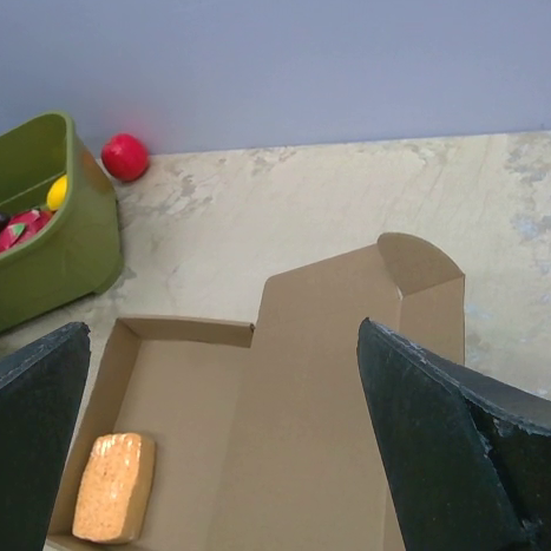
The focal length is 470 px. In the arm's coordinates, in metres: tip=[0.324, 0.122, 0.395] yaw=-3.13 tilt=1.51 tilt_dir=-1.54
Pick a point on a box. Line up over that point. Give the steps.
Box: at (256, 418)
Going straight down, the gripper lands at: (349, 484)
Offset right in the picture ≈ -0.083 m
Offset up in the picture ≈ 0.074 m
Picture right, in the arm's axes = (cos(yaw), sin(yaw)) = (cos(-3.13), sin(-3.13)) = (-1.000, -0.012)
Picture up, in the arm's axes = (-sin(yaw), cos(yaw)) = (0.012, -1.000)
Move = offset right × picture right + offset up × picture up = -0.083 × (-1.000, -0.012) + 0.074 × (0.012, -1.000) = (0.084, -0.073) m
Target = tip + move = (0.324, 0.122) + (0.084, -0.073) = (0.408, 0.049) m
Length of the move = √(0.084² + (-0.073)²) = 0.111 m
Lined up already (within 0.02 m)? 0.111 ≥ 0.02, so no
